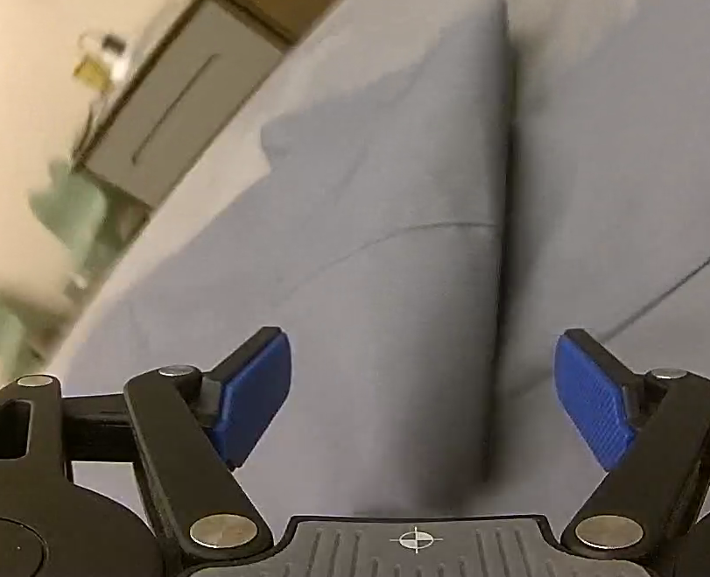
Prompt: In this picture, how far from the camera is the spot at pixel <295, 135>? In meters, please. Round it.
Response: Close to 0.52m.

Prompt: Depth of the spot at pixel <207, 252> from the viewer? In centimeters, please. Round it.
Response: 55cm, roughly.

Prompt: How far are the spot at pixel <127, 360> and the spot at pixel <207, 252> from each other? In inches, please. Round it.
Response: approx 5in

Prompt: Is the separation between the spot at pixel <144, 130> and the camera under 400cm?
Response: yes

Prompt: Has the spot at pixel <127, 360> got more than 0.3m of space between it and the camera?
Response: yes

